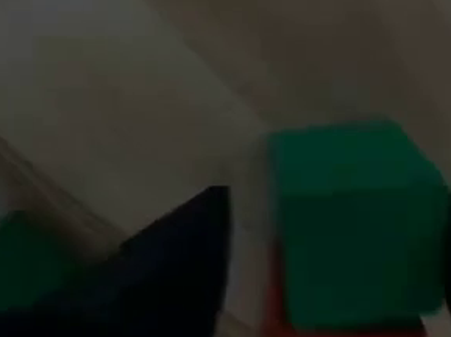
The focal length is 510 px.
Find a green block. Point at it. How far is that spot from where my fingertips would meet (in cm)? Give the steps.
Where the fingertips would meet: at (335, 206), depth ≈ 10.9 cm
Green block: at (361, 188), depth ≈ 8.9 cm
Ahead = object depth - fingertip depth = 8.9 - 10.9 = -2.0 cm
Right of the fingertips ≈ 0.2 cm
Down from the fingertips ≈ -0.7 cm
Distance = sqrt(ahead^2 + right^2 + down^2) = sqrt((-2.0)^2 + 0.2^2 + (-0.7)^2) = 2.1 cm
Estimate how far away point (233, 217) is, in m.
0.122
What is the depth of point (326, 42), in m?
0.110
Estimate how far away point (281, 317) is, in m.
0.099
